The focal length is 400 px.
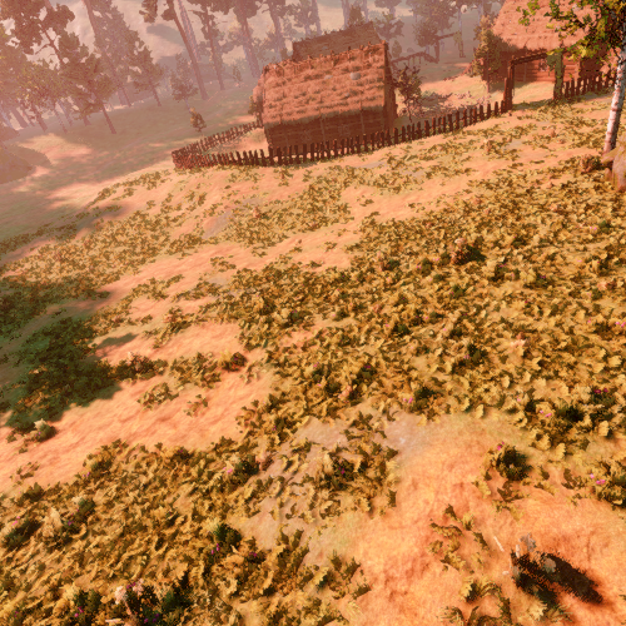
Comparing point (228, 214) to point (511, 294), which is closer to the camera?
point (511, 294)

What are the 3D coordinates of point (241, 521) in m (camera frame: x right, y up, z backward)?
(-1.28, -3.65, -7.46)

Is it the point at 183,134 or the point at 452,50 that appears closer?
the point at 183,134

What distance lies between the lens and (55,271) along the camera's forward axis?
23.6m

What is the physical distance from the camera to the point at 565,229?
12587mm

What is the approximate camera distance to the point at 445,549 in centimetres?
560

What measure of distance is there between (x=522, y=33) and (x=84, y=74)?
57.3 metres

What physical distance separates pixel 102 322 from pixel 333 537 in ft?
47.8

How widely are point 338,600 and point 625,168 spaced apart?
52.0 ft

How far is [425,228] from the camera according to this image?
55.3ft

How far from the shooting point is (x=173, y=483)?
889 centimetres

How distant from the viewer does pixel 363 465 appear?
7.14m

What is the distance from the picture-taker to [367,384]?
9.16 m

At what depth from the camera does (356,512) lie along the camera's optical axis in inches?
255

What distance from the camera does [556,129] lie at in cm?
2425

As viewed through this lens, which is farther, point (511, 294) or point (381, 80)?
point (381, 80)

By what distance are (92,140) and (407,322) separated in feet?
218

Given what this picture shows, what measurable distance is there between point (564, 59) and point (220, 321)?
42252 mm

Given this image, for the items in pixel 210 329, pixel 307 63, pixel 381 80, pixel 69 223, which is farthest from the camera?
pixel 307 63

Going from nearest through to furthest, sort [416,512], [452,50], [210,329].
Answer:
[416,512] < [210,329] < [452,50]

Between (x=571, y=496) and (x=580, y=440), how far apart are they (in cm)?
95

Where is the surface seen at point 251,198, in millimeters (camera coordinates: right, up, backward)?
(-4043, 7529, -25475)

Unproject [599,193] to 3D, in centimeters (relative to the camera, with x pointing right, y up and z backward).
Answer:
(1060, 448, -1449)
